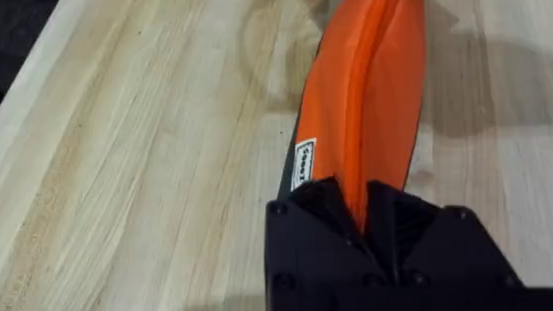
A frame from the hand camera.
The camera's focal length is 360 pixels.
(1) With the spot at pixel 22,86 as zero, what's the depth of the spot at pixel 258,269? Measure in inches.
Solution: approx. -4.2 in
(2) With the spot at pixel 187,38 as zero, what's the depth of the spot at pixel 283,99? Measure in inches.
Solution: approx. -1.9 in
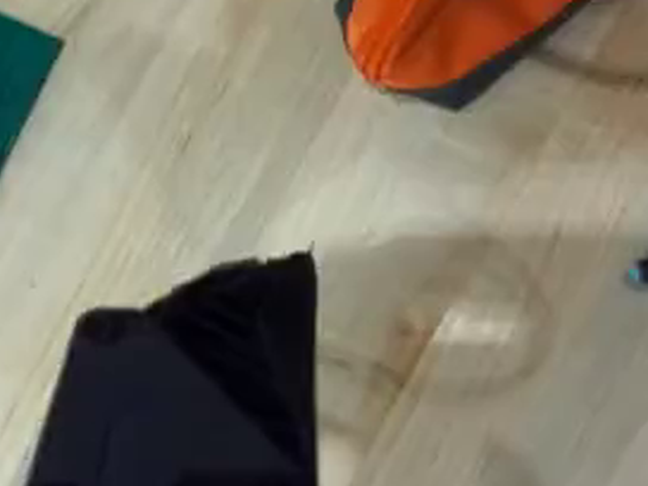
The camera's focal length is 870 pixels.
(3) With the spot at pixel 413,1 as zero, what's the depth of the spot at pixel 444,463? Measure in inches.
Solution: approx. 2.4 in
